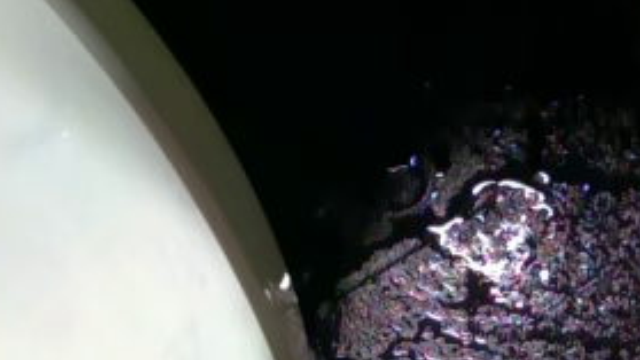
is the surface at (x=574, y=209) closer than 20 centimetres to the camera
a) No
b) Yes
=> b)
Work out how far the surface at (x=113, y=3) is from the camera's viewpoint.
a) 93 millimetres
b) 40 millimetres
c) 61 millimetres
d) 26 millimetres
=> a)
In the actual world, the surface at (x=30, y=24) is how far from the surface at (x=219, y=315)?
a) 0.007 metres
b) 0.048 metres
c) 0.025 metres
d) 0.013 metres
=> b)
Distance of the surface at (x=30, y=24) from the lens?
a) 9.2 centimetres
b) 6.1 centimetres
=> a)
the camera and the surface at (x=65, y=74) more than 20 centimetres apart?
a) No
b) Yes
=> a)
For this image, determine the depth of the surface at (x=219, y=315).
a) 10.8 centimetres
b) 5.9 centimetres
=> a)
